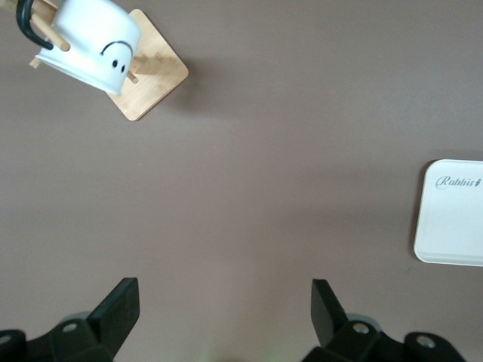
Could you work out how far sideways the hand must move to line up with the cup in cm? Answer: For the cup: 14.3 cm to the left.
Camera frame question: should the TCP go up or down to point at the cup? Answer: Nudge it up.
tcp to the cup along the approach axis, how far
Measure in cm. Answer: That'd be 16.8 cm.
